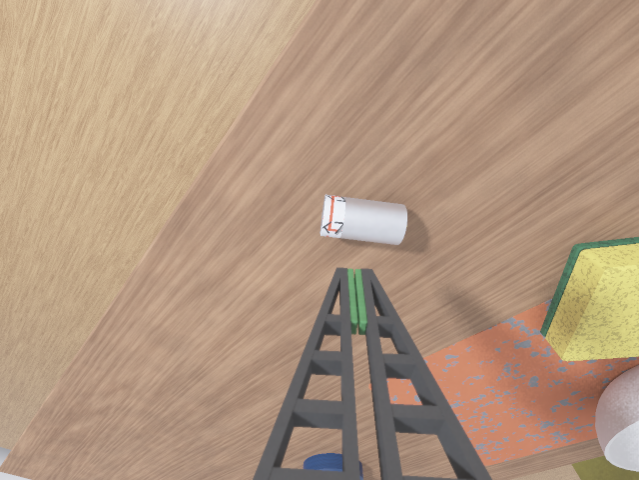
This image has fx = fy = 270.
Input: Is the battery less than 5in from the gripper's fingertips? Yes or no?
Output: yes
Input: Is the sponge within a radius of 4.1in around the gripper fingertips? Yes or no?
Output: no
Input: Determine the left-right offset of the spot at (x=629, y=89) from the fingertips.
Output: right: 5.6in
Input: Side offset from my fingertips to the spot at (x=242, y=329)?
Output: left: 3.5in
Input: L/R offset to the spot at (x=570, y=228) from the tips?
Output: right: 6.0in
